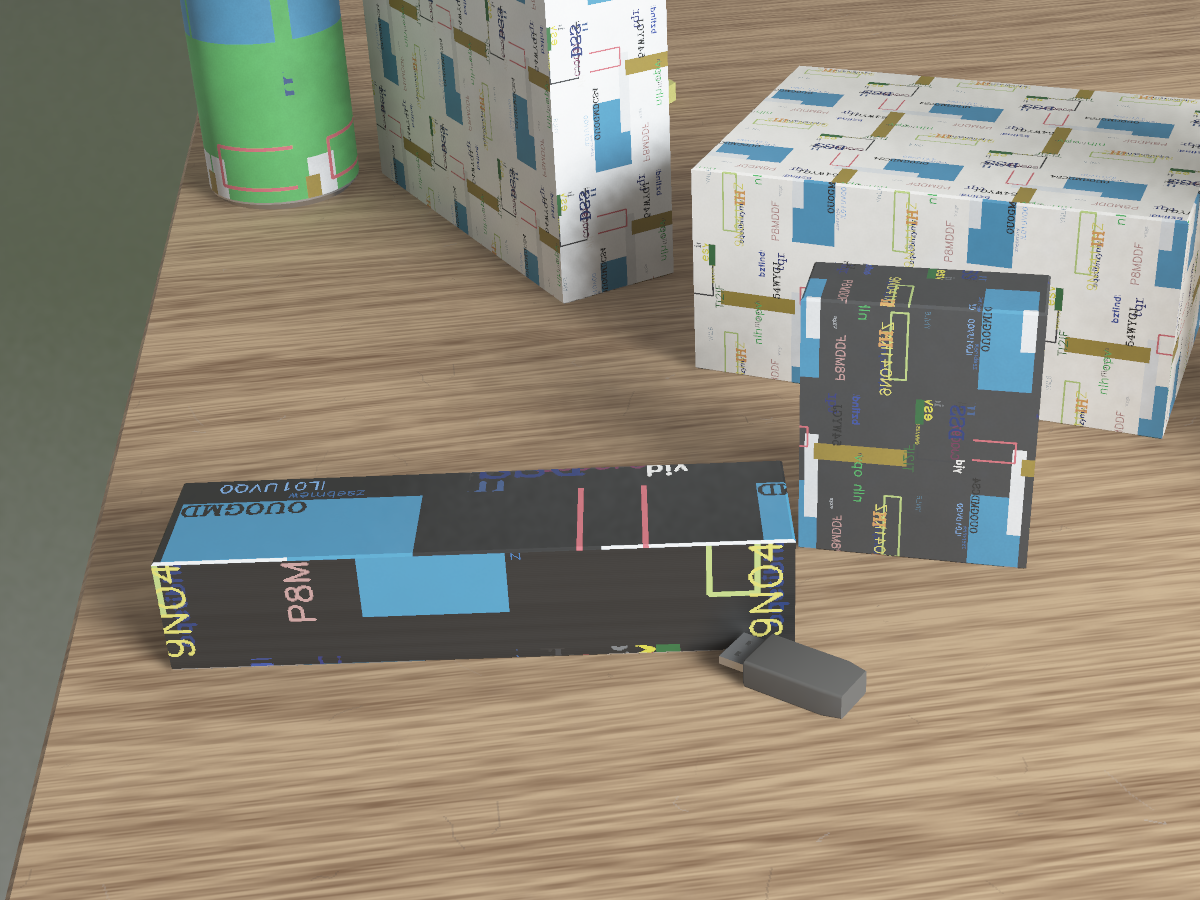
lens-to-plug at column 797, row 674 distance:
51.4cm.
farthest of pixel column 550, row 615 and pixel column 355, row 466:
Pixel column 355, row 466.
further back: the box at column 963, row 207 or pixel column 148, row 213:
Pixel column 148, row 213.
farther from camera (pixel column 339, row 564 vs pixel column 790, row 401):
Pixel column 790, row 401.
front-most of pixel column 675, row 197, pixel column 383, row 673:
Pixel column 383, row 673.
